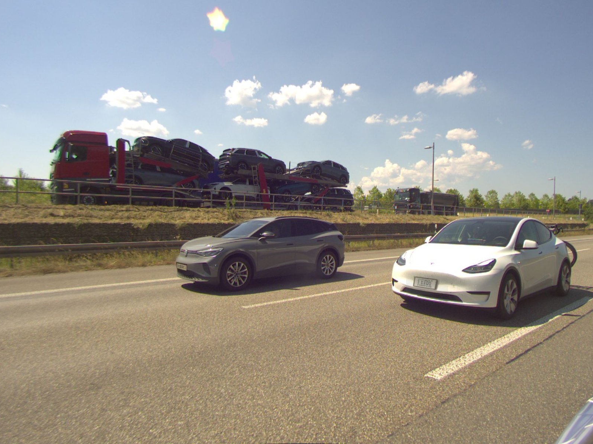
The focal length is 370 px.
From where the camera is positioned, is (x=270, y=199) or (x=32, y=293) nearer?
(x=32, y=293)

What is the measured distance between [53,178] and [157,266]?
30.7 feet

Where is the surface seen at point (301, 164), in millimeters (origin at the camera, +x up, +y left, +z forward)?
(4147, -352, 27601)

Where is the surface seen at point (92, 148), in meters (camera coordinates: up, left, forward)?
(3.41, 9.78, 17.82)

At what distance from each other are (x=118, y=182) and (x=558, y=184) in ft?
201

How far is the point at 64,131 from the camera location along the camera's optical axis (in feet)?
56.8

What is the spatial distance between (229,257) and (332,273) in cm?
309

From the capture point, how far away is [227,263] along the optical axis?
789 centimetres

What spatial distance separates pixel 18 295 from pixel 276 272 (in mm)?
5197

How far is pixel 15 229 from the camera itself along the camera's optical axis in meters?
12.9

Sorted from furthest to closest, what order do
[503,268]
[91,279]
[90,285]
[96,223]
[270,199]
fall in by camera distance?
[270,199] > [96,223] > [91,279] > [90,285] > [503,268]

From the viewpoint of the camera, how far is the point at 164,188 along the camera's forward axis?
65.1 feet

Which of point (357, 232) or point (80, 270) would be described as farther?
point (357, 232)

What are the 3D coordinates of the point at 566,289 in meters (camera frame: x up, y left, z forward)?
(-1.33, -5.54, 7.44)

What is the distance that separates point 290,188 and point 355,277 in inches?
654

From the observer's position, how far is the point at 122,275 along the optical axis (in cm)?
992

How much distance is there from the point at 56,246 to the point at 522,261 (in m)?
11.9

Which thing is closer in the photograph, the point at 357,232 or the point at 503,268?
the point at 503,268

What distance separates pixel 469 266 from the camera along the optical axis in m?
5.70

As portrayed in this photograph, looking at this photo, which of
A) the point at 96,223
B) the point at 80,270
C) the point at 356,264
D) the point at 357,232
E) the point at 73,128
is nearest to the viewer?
the point at 80,270

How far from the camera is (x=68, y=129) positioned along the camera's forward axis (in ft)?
56.9

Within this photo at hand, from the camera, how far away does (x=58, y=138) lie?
56.7 feet

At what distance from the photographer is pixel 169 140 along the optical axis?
20.2 meters
